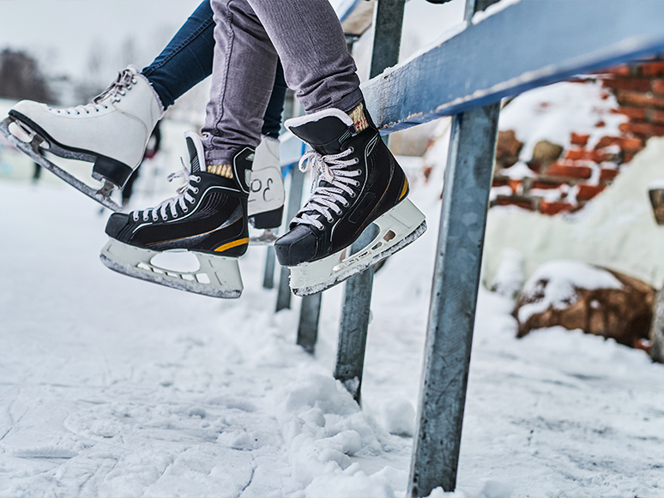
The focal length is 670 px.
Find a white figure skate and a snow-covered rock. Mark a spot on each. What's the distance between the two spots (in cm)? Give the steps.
White figure skate: pixel (266, 192), depth ≈ 144.2 cm
Snow-covered rock: pixel (585, 302), depth ≈ 250.3 cm
Offset across the image ≈ 113.7 cm
Depth offset = 250.3 - 144.2 = 106.1 cm
Total distance = √(offset across the image² + depth offset²) = √(113.7² + 106.1²) = 155.5 cm
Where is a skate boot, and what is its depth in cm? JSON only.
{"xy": [347, 202], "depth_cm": 107.9}
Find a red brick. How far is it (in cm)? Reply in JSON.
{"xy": [569, 171], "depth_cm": 299.2}
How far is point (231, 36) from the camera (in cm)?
119.8
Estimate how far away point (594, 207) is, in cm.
292.2
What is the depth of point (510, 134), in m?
3.11
